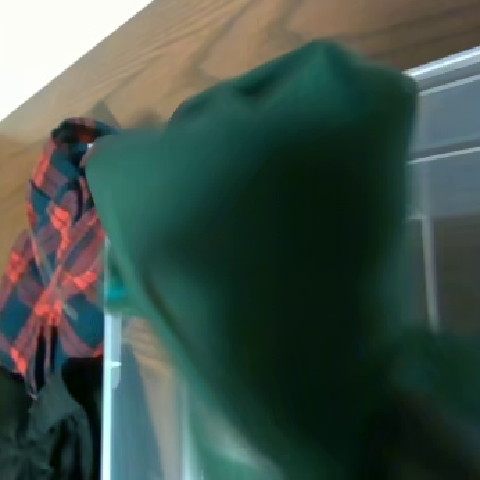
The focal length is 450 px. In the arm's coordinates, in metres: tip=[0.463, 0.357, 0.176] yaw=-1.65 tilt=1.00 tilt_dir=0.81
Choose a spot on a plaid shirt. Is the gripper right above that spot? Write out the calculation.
Plaid shirt: pixel (47, 326)
Where the gripper would land: (465, 338)
Error right in the image ~ -0.333 m
Error up in the image ~ -0.016 m (as if seen from straight overhead; perspective puts the point's pixel above the landing spot)
Image right, in the arm's axes = (cos(yaw), sin(yaw)) = (cos(-1.65), sin(-1.65)) = (-0.079, -0.997)
Image up, in the arm's axes = (-sin(yaw), cos(yaw)) = (0.997, -0.079)
Move = error right * image right + error up * image up = -0.333 * (-0.079, -0.997) + (-0.016) * (0.997, -0.079) = (0.010, 0.333) m
Goal = tip + move = (0.463, 0.357) + (0.010, 0.333) = (0.473, 0.690) m
Distance to move = sqrt(0.010**2 + 0.333**2) = 0.333 m
Lined up (within 0.02 m)? 0.333 >= 0.02, so no
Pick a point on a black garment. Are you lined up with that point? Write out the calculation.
Black garment: pixel (42, 447)
Where the gripper would land: (465, 338)
Error right in the image ~ -0.323 m
Error up in the image ~ -0.122 m
Image right, in the arm's axes = (cos(yaw), sin(yaw)) = (cos(-1.65), sin(-1.65)) = (-0.079, -0.997)
Image up, in the arm's axes = (-sin(yaw), cos(yaw)) = (0.997, -0.079)
Move = error right * image right + error up * image up = -0.323 * (-0.079, -0.997) + (-0.122) * (0.997, -0.079) = (-0.096, 0.332) m
Goal = tip + move = (0.463, 0.357) + (-0.096, 0.332) = (0.367, 0.689) m
Distance to move = sqrt((-0.096)**2 + 0.332**2) = 0.346 m
Lined up (within 0.02 m)? 0.346 >= 0.02, so no
